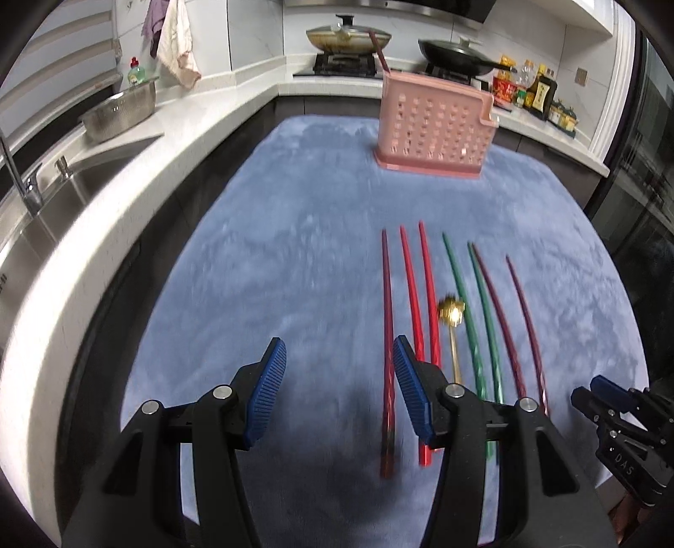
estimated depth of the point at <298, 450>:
15.4 cm
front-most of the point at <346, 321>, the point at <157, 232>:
The point at <346, 321>
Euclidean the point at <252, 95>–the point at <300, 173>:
33.7 cm
